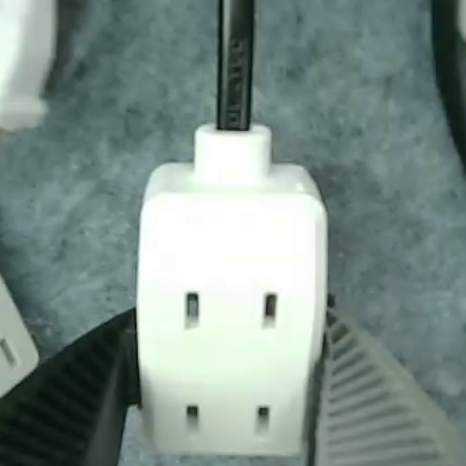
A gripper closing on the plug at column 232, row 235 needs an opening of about 3.0 cm.
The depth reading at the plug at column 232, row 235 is 9.7 cm.
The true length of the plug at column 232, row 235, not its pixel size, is 5.6 cm.
